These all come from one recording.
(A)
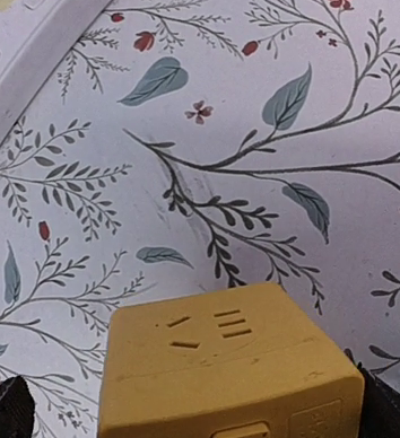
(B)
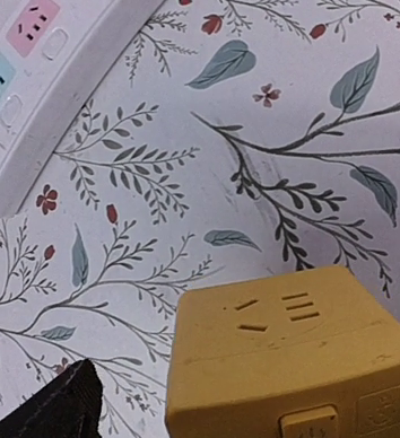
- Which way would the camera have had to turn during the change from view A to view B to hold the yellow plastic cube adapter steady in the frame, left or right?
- right
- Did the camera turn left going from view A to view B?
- yes
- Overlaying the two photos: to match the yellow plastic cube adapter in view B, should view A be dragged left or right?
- right
